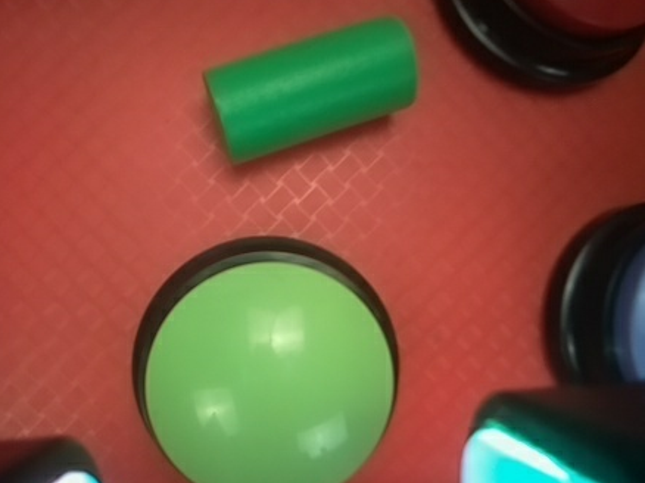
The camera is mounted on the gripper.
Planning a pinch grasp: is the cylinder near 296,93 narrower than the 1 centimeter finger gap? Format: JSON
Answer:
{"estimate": false}
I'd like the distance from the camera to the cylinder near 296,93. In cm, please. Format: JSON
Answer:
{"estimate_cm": 14.2}
